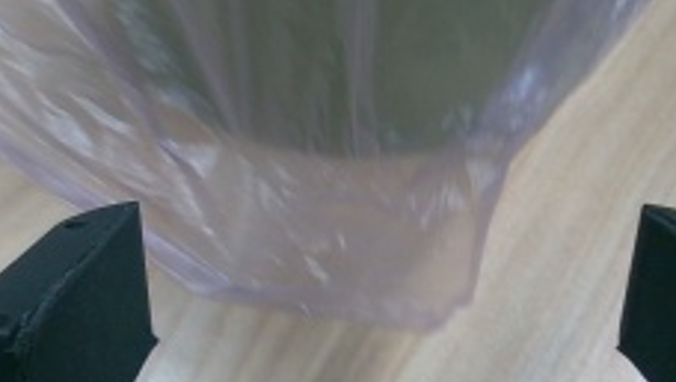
Question: What distance separates pixel (612, 4) from the camera? I need it in m. Round it.
Answer: 0.21

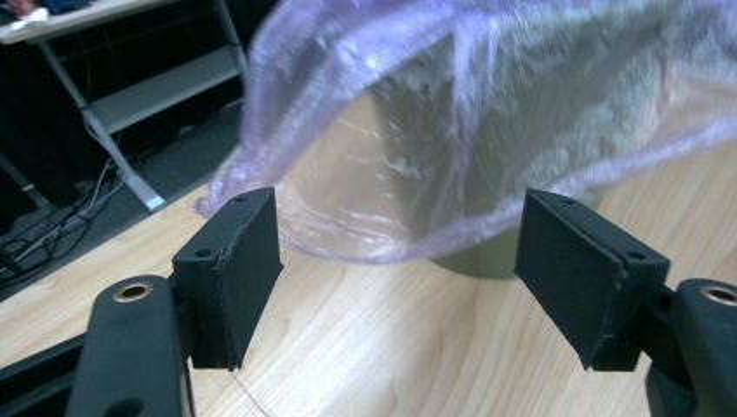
Question: What distance separates pixel (59, 172) from the camera? I need it in m. Round it.
Answer: 1.65

